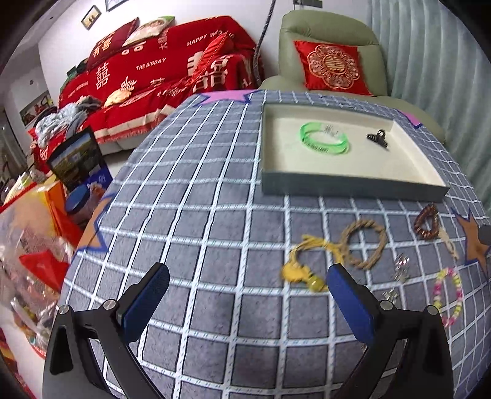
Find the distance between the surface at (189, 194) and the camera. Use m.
0.190 m or so.
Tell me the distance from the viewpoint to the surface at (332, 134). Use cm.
The camera is 24.6 cm from the surface at (332, 134).
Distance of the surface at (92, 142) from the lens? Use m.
That's 0.371 m.
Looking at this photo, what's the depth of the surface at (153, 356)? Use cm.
It's roughly 9.4 cm from the lens.
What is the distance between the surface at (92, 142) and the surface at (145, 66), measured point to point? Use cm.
They're about 130.2 cm apart.
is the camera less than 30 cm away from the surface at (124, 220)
Yes.
